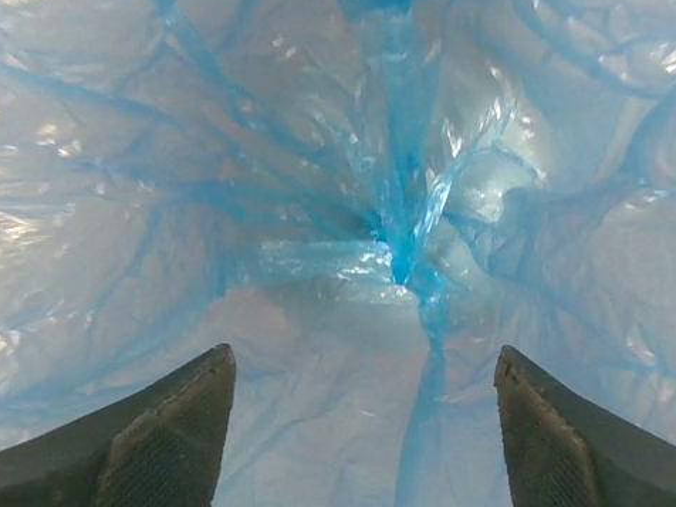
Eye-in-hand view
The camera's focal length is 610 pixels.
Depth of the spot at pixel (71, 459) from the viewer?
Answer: 8.0 cm
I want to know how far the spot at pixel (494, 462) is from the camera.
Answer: 21.2 cm
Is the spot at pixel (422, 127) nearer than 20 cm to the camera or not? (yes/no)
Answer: no
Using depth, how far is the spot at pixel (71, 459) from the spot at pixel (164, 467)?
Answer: 2.5 cm
